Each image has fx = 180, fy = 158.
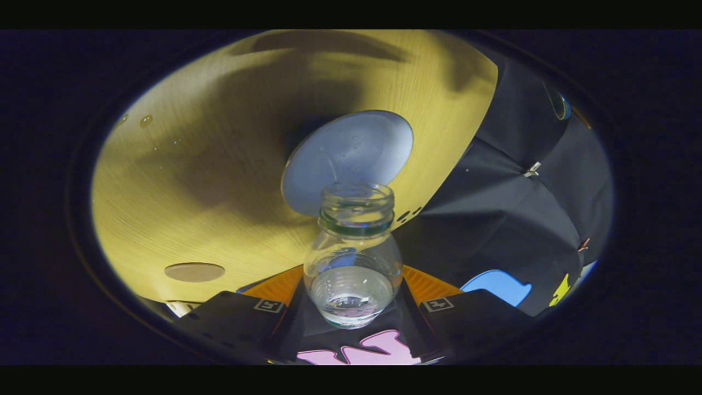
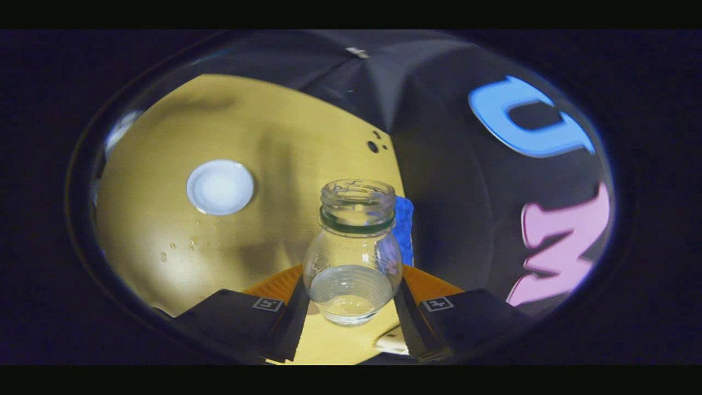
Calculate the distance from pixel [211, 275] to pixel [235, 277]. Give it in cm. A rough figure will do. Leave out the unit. 3
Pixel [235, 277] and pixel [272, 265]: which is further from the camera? pixel [272, 265]
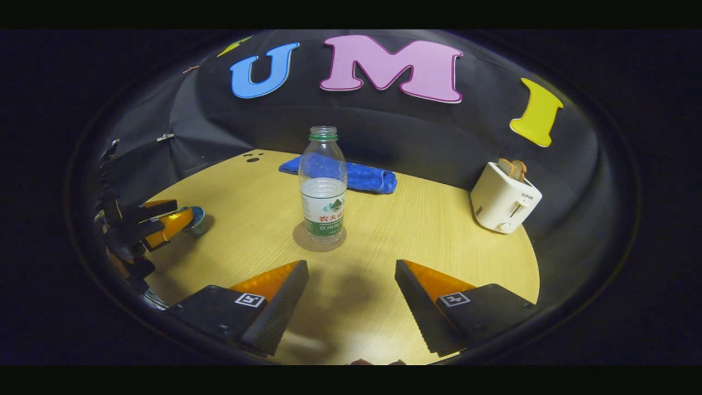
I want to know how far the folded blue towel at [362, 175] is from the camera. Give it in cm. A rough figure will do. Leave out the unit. 45
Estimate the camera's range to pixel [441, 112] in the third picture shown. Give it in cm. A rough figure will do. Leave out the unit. 36
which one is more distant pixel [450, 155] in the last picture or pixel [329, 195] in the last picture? pixel [450, 155] in the last picture
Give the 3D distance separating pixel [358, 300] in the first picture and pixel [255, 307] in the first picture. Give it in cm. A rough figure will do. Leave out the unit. 6
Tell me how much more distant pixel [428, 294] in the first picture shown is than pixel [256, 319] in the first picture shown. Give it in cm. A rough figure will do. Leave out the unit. 3
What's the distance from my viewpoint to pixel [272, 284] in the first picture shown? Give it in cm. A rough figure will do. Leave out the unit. 10
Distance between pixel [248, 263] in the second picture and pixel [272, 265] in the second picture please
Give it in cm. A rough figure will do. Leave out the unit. 4
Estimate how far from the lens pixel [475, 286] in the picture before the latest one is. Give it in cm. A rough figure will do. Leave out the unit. 33
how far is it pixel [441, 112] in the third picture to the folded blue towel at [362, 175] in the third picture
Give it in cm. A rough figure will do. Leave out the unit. 30
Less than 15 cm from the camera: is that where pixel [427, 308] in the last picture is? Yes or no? yes
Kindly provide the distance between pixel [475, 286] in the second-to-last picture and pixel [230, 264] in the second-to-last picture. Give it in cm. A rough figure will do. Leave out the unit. 50
